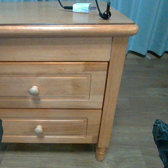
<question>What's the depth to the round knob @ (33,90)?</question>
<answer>Estimated at 0.459 m.</answer>
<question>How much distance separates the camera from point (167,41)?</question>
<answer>Depth: 1.467 m.</answer>
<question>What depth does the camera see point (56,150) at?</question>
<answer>Maybe 0.695 m.</answer>
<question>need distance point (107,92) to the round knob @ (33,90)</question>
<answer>Looks like 0.195 m.</answer>
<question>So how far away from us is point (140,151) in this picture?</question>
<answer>It's 0.724 m away.</answer>
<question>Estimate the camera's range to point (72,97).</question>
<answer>About 0.501 m.</answer>
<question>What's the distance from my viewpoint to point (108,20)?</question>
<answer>It's about 0.425 m away.</answer>
